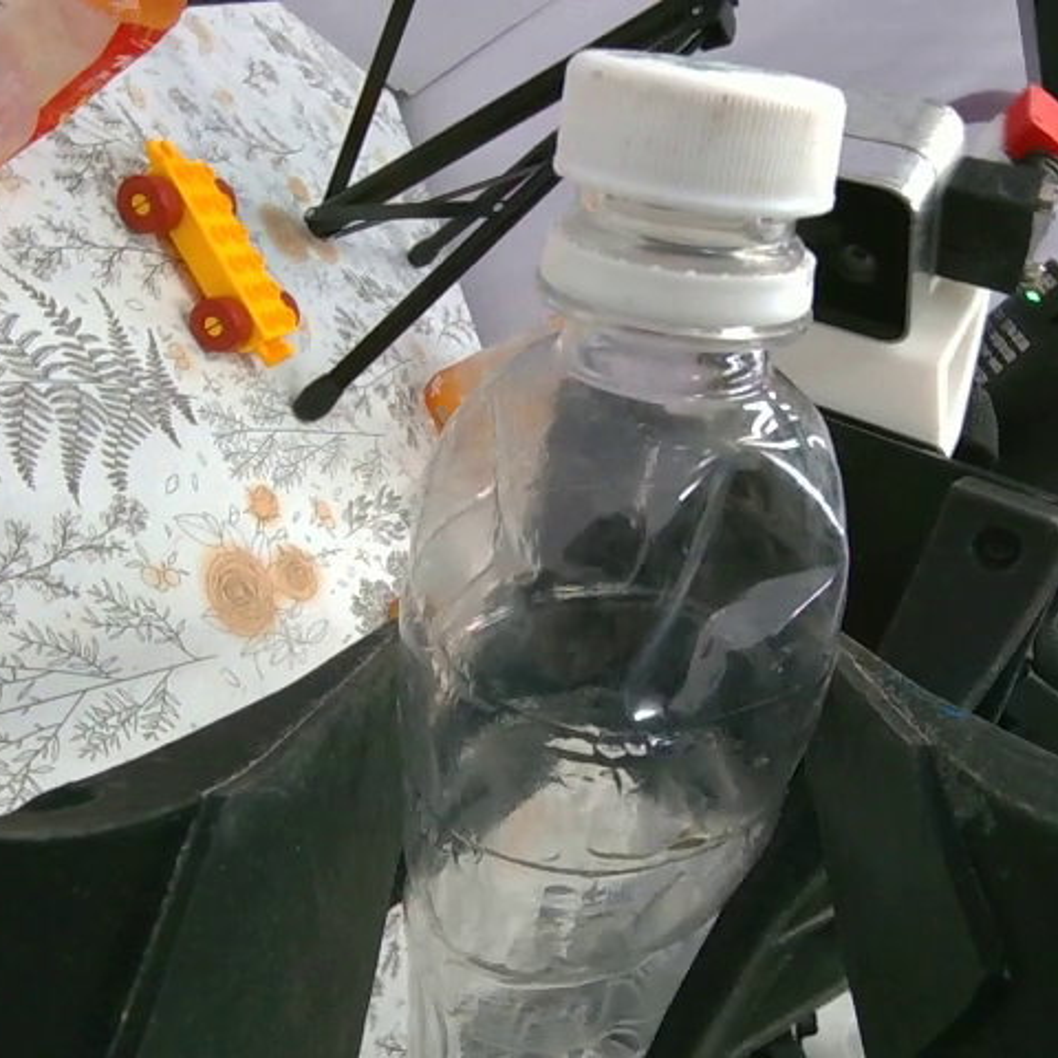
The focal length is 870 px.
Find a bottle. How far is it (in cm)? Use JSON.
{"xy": [624, 585], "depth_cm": 10.2}
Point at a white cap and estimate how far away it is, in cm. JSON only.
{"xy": [677, 133], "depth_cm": 8.7}
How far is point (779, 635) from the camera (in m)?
0.109
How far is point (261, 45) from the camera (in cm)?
60.7
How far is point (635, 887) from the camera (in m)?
0.115
